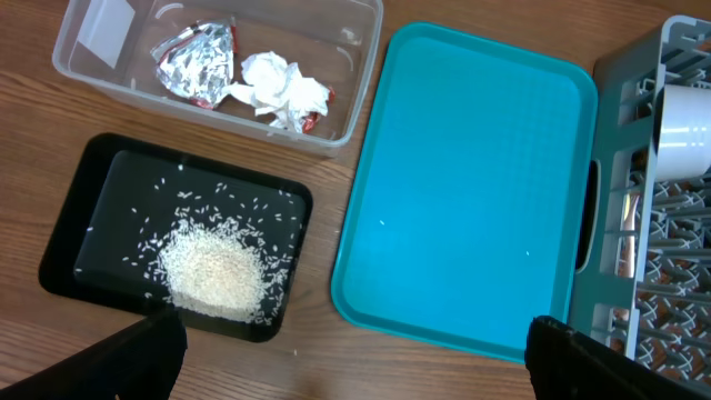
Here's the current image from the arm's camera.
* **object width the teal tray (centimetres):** 31
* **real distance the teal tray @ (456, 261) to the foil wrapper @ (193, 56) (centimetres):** 42
